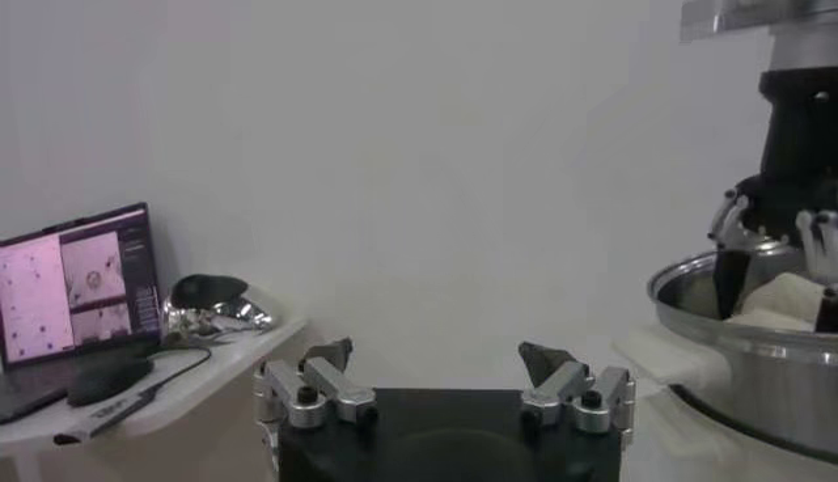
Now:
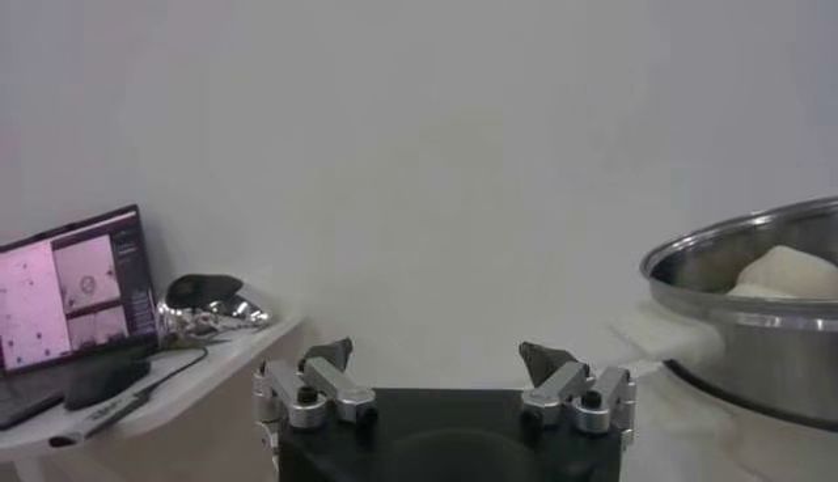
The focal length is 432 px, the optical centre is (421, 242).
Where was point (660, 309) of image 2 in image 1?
[667, 333]
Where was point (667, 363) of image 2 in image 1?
[672, 387]
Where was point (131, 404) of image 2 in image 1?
[136, 403]
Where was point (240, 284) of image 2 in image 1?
[245, 286]
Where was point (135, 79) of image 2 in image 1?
[150, 78]
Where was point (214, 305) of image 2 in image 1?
[218, 307]
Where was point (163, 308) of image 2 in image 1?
[167, 307]
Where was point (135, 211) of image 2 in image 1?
[144, 209]
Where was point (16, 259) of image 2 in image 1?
[24, 252]
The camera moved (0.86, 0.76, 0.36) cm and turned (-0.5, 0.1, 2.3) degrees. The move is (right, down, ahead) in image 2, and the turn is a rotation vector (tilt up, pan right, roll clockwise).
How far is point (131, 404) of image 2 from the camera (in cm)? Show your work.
Same point in image 1: (136, 403)
Lens distortion: small
Corrected for the turn = (136, 403) rotated by (0.5, -0.1, -2.3) degrees = (142, 410)
Parallax in x = 142 - 131 = 11 px
Pixels from centre = 142 - 421 = -279 px
Depth = (focal length * move right - pixels from centre * move ahead) / parallax = (432 * 0.86 - (-279) * 0.36) / 11 = (371.52 - (-100.44)) / 11 = 471.96 / 11 = 42.9 cm
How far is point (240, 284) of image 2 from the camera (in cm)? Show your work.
Same point in image 1: (245, 286)
Lens distortion: small
Corrected for the turn = (245, 286) rotated by (0.5, -0.1, -2.3) degrees = (246, 289)
Parallax in x = 246 - 240 = 6 px, too small to triangulate
Depth by eye ~ 66.7 cm
